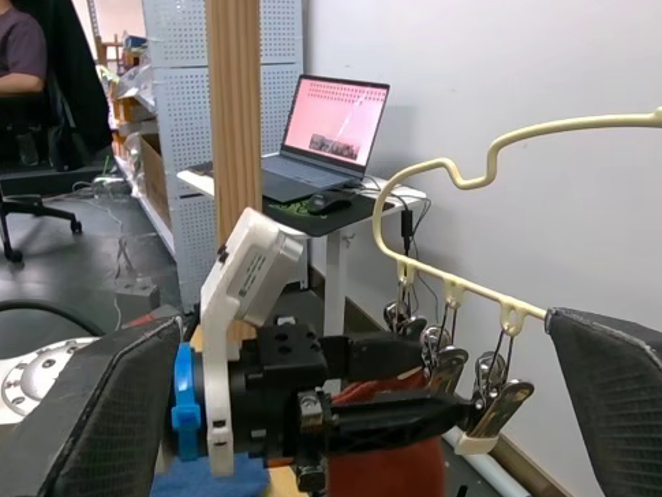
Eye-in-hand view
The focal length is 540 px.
[request] Quick one: depth of the point at 306,79? No need to be exact.
[reply] 58 inches
[request] Camera distance of the point at 636,369? No need to be exact.
[reply] 3 inches
[request] what is distance of the laptop near 322,131 to the camera
No need to be exact.
[reply] 55 inches
[request] Estimate the distance from the camera to the point at 172,347. No need to be exact.
[reply] 4 inches
[request] Between the point at 209,18 and the laptop near 322,131, what's the distance? No need to be exact.
[reply] 37 inches
[request] Between the point at 535,478 and the point at 346,376, which is at greater depth?
[reply] The point at 535,478
[request] From the camera, how far is the point at 209,18? No need to be exact.
[reply] 19 inches
